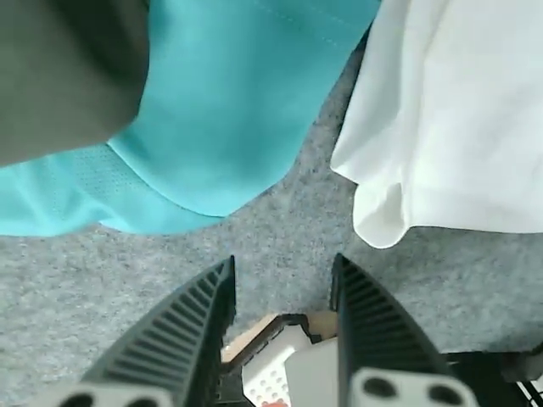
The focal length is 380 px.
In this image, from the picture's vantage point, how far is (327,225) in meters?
0.186

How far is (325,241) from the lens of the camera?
19.1cm

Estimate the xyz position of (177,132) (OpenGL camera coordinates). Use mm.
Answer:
(-32, 25, -134)

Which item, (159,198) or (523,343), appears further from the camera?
(523,343)

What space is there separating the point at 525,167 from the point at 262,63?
13.0 cm

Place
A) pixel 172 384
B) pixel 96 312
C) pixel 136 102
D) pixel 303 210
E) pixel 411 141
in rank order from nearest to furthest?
pixel 172 384 < pixel 136 102 < pixel 411 141 < pixel 303 210 < pixel 96 312

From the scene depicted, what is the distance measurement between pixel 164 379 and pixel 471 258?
19.2 centimetres

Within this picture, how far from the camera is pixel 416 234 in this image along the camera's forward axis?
0.651 ft

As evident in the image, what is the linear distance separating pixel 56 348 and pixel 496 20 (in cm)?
26.1

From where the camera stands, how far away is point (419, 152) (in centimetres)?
16.2

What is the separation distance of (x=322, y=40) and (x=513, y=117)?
9.4 cm

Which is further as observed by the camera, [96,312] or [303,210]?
[96,312]

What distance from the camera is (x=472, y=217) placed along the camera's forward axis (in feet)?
0.607

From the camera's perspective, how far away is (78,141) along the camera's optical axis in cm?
10.4

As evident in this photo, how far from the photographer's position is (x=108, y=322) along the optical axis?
0.209 m

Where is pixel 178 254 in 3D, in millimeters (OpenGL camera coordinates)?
(-45, -24, -187)

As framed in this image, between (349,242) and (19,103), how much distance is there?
14.9 centimetres

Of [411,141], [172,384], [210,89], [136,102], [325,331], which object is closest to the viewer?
[172,384]

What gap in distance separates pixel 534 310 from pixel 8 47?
30.8 centimetres

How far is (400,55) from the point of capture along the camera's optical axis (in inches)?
5.42

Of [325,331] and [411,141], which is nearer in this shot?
[411,141]

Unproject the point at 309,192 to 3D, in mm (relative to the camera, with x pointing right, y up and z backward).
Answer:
(18, 6, -173)

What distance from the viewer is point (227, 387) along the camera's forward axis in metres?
0.254
